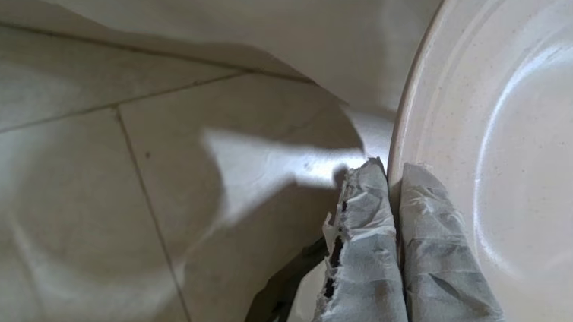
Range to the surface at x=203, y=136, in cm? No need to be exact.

About 64 centimetres

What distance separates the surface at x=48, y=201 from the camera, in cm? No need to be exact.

About 61 centimetres

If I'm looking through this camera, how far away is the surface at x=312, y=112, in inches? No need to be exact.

About 26 inches

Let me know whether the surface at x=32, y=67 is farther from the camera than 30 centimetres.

Yes

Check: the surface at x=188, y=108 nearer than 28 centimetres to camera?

No

